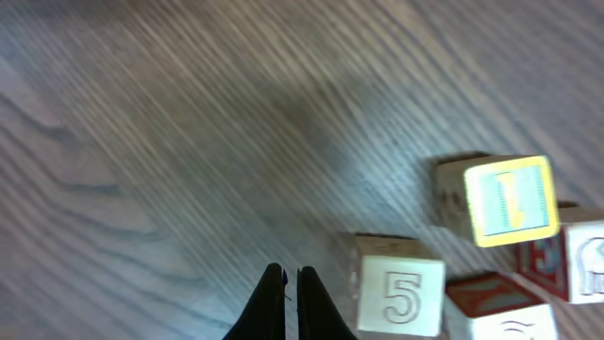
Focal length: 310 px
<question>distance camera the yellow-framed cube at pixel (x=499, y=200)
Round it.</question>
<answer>Roughly 11 centimeters</answer>
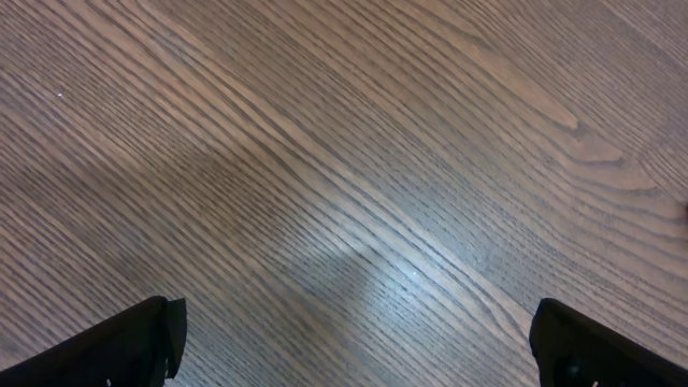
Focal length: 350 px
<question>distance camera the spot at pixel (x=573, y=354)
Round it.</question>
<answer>Roughly 8 centimeters</answer>
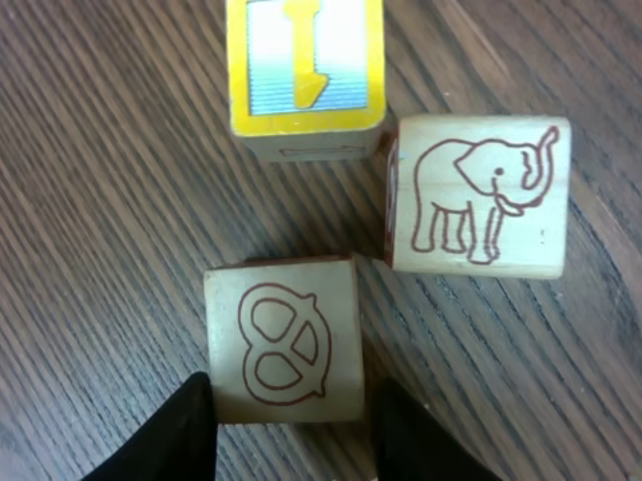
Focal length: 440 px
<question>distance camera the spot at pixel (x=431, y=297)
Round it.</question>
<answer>Roughly 11 centimeters</answer>
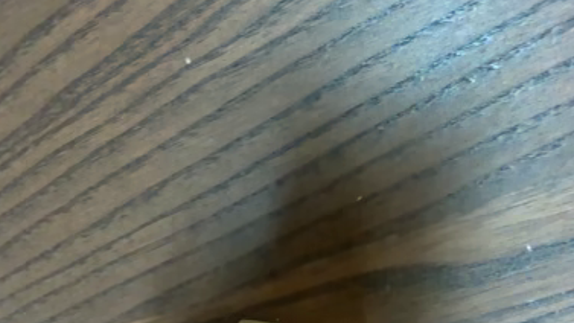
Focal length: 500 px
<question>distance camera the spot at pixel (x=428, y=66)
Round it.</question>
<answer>Roughly 11 centimeters</answer>
